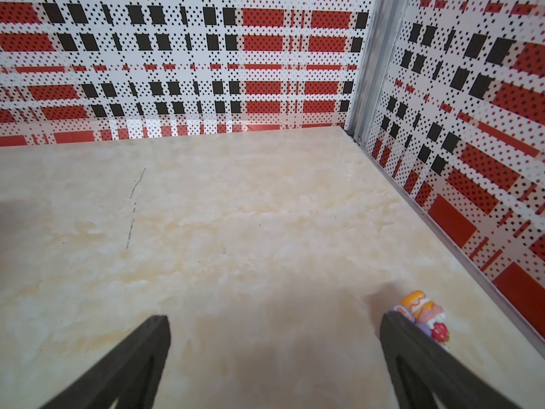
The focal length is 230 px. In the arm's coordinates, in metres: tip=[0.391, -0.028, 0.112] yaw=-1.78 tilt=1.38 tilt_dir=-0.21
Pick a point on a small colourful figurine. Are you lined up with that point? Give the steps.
Small colourful figurine: at (420, 312)
Where the gripper would land if it went straight down: (269, 406)
Offset right in the picture ≈ 0.108 m
Offset up in the picture ≈ 0.042 m
Picture right, in the arm's axes = (cos(yaw), sin(yaw)) = (cos(-1.78), sin(-1.78)) = (-0.208, -0.978)
Picture up, in the arm's axes = (-sin(yaw), cos(yaw)) = (0.978, -0.208)
Move = offset right × picture right + offset up × picture up = 0.108 × (-0.208, -0.978) + 0.042 × (0.978, -0.208) = (0.019, -0.114) m
Target = tip + move = (0.391, -0.028) + (0.019, -0.114) = (0.410, -0.142) m
Distance to move = √(0.019² + (-0.114)²) = 0.116 m
Lined up (within 0.02 m)? 0.116 ≥ 0.02, so no
